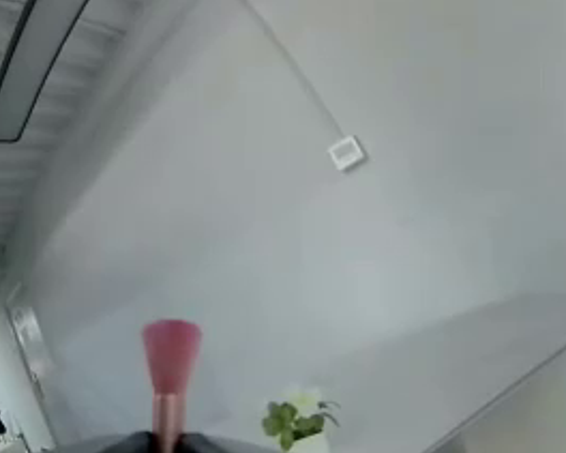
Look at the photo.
- At what distance from the camera does the spot at <311, 162> appear, in centimeters?
- approx. 116 cm
- What distance is the spot at <144, 1> from the camera at, in centimeters?
- approx. 143 cm
- In terms of distance from the camera, does the spot at <393, 192> exceed the spot at <97, 411>? True or false?
- false
- Estimate how far from the lens the spot at <136, 275> is. Answer in centimeters.
- approx. 161 cm
